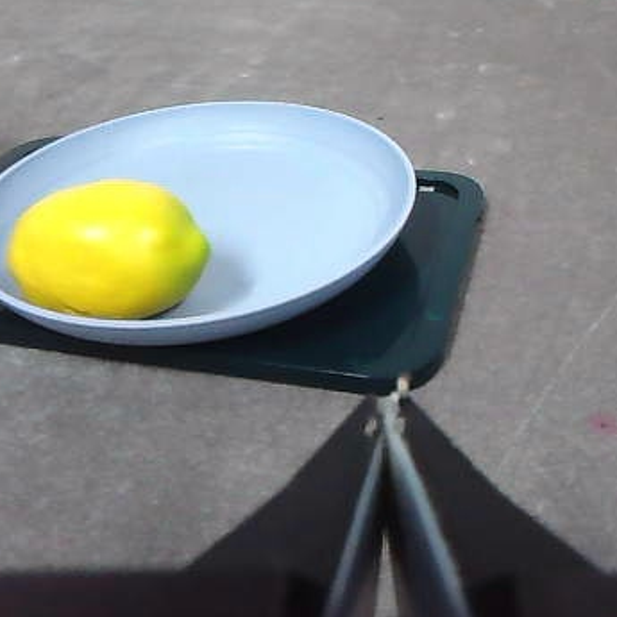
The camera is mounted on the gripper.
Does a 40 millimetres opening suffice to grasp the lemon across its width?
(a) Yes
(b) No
b
